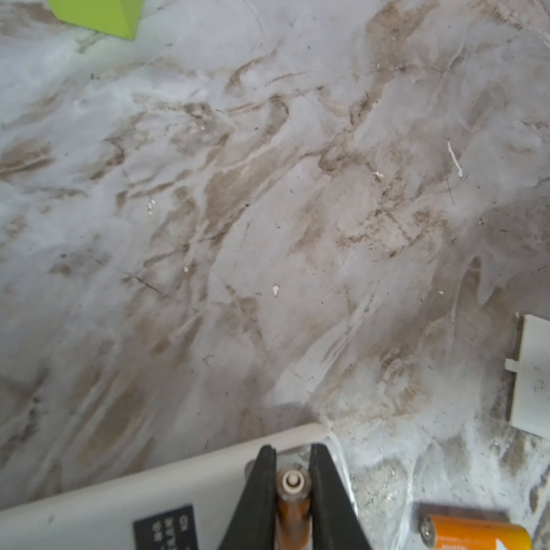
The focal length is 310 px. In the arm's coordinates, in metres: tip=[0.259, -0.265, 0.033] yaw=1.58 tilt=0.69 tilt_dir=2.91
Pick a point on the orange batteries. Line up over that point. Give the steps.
Orange batteries: pixel (291, 482)
Where the gripper would land: (288, 467)
Gap right in the image ≈ -0.002 m
Gap up in the image ≈ 0.001 m
Image right, in the arm's axes = (cos(yaw), sin(yaw)) = (cos(1.58), sin(1.58)) = (-0.009, 1.000)
Image up, in the arm's axes = (-sin(yaw), cos(yaw)) = (-1.000, -0.009)
Move = gap right × image right + gap up × image up = -0.002 × (-0.009, 1.000) + 0.001 × (-1.000, -0.009) = (-0.001, -0.002) m
New position = tip + move = (0.259, -0.265) + (-0.001, -0.002) = (0.258, -0.267) m
Length of the move = √((-0.001)² + (-0.002)²) = 0.002 m
Lined up before the move (within 0.02 m)? 0.002 < 0.02, so yes
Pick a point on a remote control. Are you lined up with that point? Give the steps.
Remote control: pixel (86, 509)
Where the gripper would land: (288, 467)
Gap right in the image ≈ -0.059 m
Gap up in the image ≈ -0.010 m
Image right, in the arm's axes = (cos(yaw), sin(yaw)) = (cos(1.58), sin(1.58)) = (-0.009, 1.000)
Image up, in the arm's axes = (-sin(yaw), cos(yaw)) = (-1.000, -0.009)
Move = gap right × image right + gap up × image up = -0.059 × (-0.009, 1.000) + (-0.010) × (-1.000, -0.009) = (0.011, -0.059) m
New position = tip + move = (0.259, -0.265) + (0.011, -0.059) = (0.270, -0.324) m
Length of the move = √(0.011² + (-0.059)²) = 0.060 m
Lined up (within 0.02 m)? 0.060 ≥ 0.02, so no
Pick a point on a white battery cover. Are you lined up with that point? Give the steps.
White battery cover: pixel (549, 381)
Where the gripper would land: (288, 467)
Gap right in the image ≈ 0.122 m
Gap up in the image ≈ 0.020 m
Image right, in the arm's axes = (cos(yaw), sin(yaw)) = (cos(1.58), sin(1.58)) = (-0.009, 1.000)
Image up, in the arm's axes = (-sin(yaw), cos(yaw)) = (-1.000, -0.009)
Move = gap right × image right + gap up × image up = 0.122 × (-0.009, 1.000) + 0.020 × (-1.000, -0.009) = (-0.021, 0.122) m
New position = tip + move = (0.259, -0.265) + (-0.021, 0.122) = (0.238, -0.143) m
Length of the move = √((-0.021)² + 0.122²) = 0.124 m
Lined up (within 0.02 m)? 0.124 ≥ 0.02, so no
